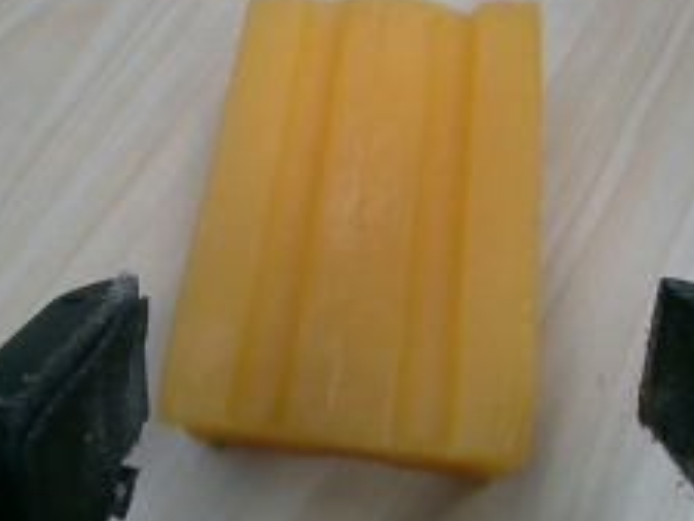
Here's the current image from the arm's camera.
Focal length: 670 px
**Question:** Tell me the distance from the viewpoint to the point at (121, 516). A rough figure will do. Don't use digits.
**Answer:** fifteen centimetres

**Question:** Quick one: depth of the point at (322, 460)? A rough figure will do. Don't use digits.
**Answer:** fifteen centimetres

**Question:** what depth is the point at (20, 433) at
A rough figure will do. Don't use digits.
**Answer:** six centimetres

**Question:** From where the camera is, is the point at (217, 41) the more distant one compared to the block at (362, 229)? Write 1 for yes and 0 for no.
**Answer:** 1

**Question:** Is the point at (23, 306) or the point at (337, 405) the nearer one?
**Answer:** the point at (337, 405)

**Question:** What's the camera's distance to the point at (13, 414)? A rough figure will do. Don't use digits.
**Answer:** six centimetres

**Question:** Distance, the block at (362, 229) to the point at (217, 41)? A rough figure will do. Don't use digits.
**Answer:** ten centimetres

**Question:** How distant is the point at (121, 516) from the point at (20, 433)? A rough figure will do. Don't use digits.
**Answer:** ten centimetres

